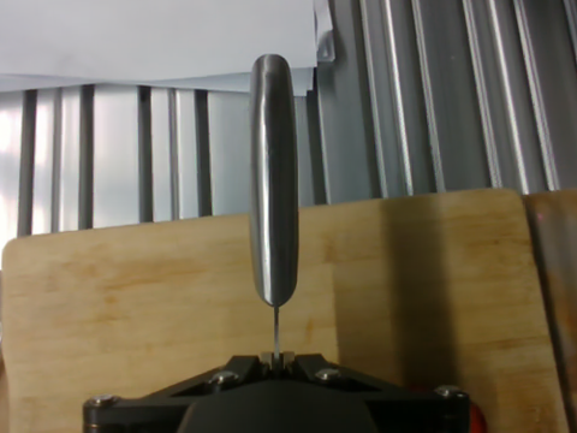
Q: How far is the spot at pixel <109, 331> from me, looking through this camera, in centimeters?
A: I'd say 33.3 cm.
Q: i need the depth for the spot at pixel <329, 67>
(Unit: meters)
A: The depth is 0.397 m.
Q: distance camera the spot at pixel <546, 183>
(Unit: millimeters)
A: Maybe 382 mm.
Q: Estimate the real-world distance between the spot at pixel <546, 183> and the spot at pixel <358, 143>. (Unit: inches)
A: 5.3 in
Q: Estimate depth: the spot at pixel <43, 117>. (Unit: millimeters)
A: It's 383 mm away.
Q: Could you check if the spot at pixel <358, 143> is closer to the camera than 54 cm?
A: yes
